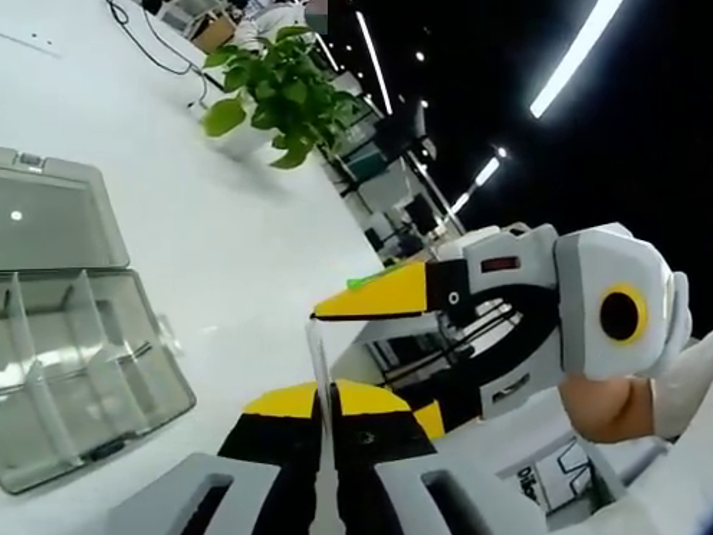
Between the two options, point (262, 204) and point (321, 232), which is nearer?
point (262, 204)

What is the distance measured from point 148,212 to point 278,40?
1.585 feet

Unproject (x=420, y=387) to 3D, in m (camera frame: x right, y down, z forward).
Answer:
(0.031, 0.057, 0.134)

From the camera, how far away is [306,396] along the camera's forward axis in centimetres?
9.6

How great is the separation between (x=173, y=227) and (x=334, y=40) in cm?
594.9

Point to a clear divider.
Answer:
(318,354)

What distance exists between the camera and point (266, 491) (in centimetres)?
4.8

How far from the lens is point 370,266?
1360 mm

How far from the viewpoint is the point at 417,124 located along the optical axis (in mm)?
1903

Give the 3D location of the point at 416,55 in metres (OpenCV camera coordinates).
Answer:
(1.018, -3.237, 3.799)

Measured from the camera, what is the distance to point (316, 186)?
132.5 centimetres

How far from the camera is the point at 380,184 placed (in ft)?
18.075

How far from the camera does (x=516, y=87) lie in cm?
271.2

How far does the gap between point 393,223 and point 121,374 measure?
17.779ft

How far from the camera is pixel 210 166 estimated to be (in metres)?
0.484

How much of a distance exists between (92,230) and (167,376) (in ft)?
0.437

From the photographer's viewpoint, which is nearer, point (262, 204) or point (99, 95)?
point (99, 95)

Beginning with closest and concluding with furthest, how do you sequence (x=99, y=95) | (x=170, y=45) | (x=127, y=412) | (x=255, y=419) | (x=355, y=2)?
(x=255, y=419)
(x=127, y=412)
(x=99, y=95)
(x=170, y=45)
(x=355, y=2)
